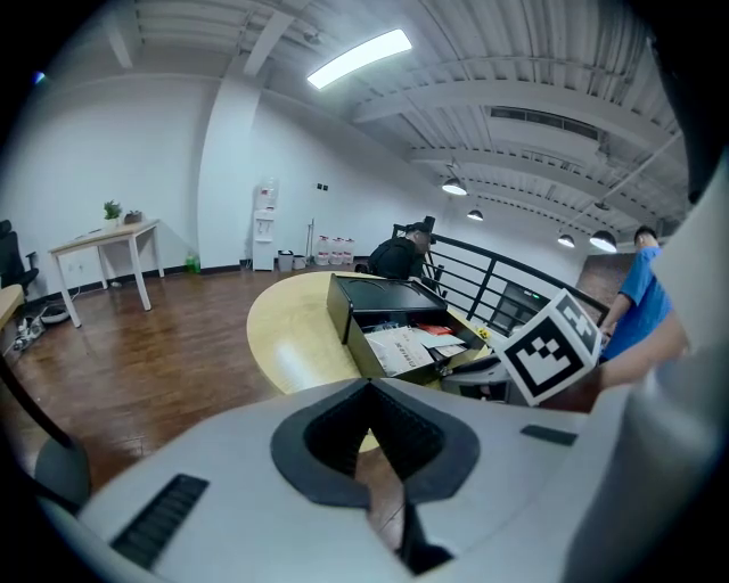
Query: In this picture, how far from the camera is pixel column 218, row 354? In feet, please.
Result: 3.0
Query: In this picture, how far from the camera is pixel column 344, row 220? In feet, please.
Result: 10.3
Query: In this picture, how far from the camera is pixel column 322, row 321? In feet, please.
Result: 1.2
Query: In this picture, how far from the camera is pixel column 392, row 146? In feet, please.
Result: 9.9
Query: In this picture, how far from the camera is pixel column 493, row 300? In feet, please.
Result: 14.7
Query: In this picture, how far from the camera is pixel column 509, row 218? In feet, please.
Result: 13.6
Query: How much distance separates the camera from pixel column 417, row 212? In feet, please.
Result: 14.6
